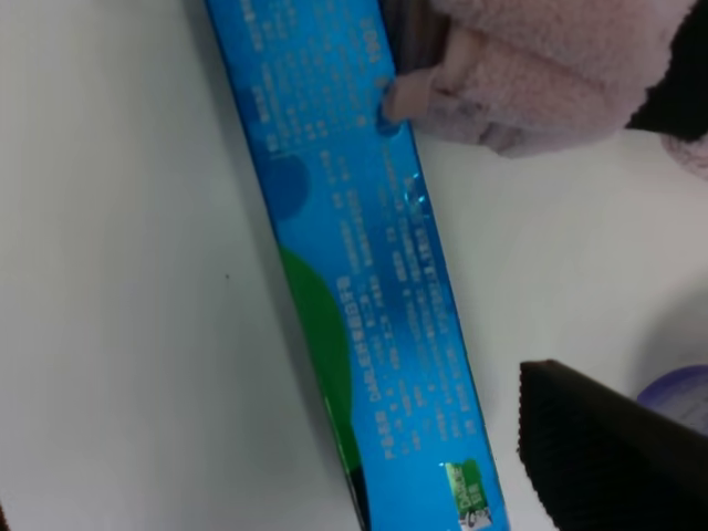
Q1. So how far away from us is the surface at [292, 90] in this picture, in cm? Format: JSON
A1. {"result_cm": 16.4}

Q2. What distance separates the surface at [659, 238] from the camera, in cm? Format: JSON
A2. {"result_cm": 23.5}

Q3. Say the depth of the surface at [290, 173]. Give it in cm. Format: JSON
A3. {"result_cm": 16.7}

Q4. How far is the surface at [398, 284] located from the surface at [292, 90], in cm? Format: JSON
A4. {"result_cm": 5.6}

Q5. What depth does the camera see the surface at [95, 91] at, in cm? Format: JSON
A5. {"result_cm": 20.8}

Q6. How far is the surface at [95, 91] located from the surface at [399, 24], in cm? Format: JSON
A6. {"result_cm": 9.9}

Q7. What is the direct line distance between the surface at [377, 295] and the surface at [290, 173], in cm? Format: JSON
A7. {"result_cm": 3.9}

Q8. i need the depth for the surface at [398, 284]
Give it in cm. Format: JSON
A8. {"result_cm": 17.5}

